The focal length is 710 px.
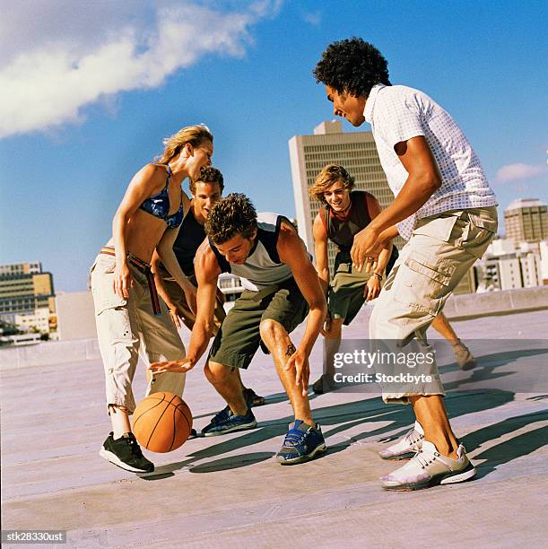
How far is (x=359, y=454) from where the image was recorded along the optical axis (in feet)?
12.8

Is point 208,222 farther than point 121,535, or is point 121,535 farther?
point 208,222

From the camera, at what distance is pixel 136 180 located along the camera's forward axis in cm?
414

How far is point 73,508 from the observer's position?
338 cm

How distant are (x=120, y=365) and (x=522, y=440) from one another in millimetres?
2236

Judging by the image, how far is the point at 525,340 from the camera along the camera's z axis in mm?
8352

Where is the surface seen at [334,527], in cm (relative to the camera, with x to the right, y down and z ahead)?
(23, 97, 271)

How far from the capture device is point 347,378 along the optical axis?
6031mm

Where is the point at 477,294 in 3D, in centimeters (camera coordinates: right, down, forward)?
(420, 42, 1460)

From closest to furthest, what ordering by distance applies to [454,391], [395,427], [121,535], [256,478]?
[121,535], [256,478], [395,427], [454,391]

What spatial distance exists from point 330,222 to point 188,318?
148 centimetres

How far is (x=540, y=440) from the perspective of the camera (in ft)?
12.2

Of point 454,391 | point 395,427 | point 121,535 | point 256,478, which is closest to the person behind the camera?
point 121,535

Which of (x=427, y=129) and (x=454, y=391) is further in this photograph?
(x=454, y=391)

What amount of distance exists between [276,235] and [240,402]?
1.40 m

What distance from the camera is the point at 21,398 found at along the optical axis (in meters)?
8.30

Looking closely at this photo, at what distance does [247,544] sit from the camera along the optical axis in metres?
2.61

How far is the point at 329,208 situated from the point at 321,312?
6.82 feet

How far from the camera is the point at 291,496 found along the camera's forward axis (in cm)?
319

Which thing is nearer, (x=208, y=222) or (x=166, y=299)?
(x=208, y=222)

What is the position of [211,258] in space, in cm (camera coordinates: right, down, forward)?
(-37, -9, 414)

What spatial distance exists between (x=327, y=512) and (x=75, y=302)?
77.3 m

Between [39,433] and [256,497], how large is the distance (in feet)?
9.72
